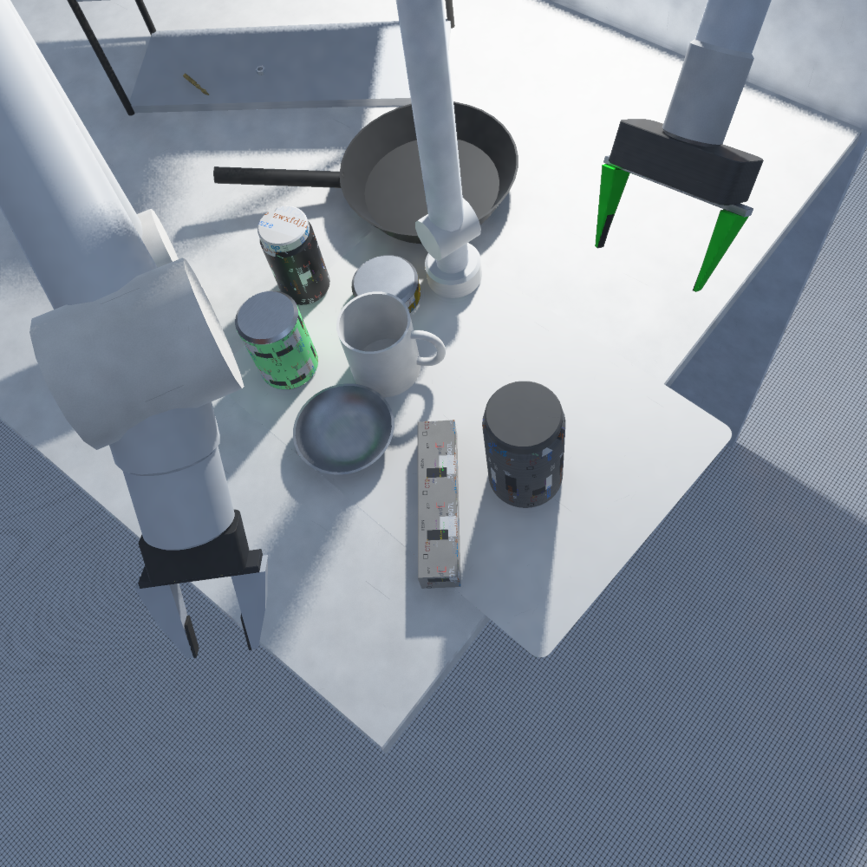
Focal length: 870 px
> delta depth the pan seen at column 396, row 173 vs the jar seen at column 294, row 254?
About 17.5 centimetres.
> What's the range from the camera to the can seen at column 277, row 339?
About 97.7 centimetres.
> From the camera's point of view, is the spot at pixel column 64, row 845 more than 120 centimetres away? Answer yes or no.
Yes.
